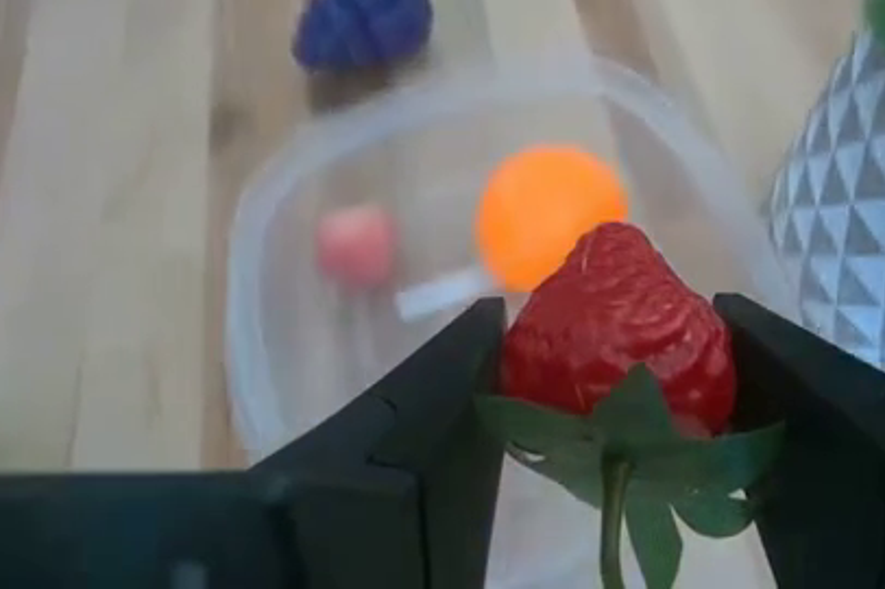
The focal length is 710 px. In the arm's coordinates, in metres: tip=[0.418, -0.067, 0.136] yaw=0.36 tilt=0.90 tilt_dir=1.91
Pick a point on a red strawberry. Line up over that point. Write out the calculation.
Red strawberry: at (617, 328)
Going straight down, the gripper lands at: (610, 320)
Offset right in the picture ≈ -0.002 m
Offset up in the picture ≈ -0.010 m
Picture right, in the arm's axes = (cos(yaw), sin(yaw)) = (cos(0.36), sin(0.36)) = (0.936, 0.352)
Picture up, in the arm's axes = (-sin(yaw), cos(yaw)) = (-0.352, 0.936)
Move = offset right * picture right + offset up * picture up = -0.002 * (0.936, 0.352) + (-0.010) * (-0.352, 0.936) = (0.002, -0.010) m
Target = tip + move = (0.418, -0.067) + (0.002, -0.010) = (0.420, -0.077) m
Length of the move = sqrt(0.002^2 + (-0.010)^2) = 0.010 m
Lined up already (within 0.02 m)? 0.010 < 0.02, so yes
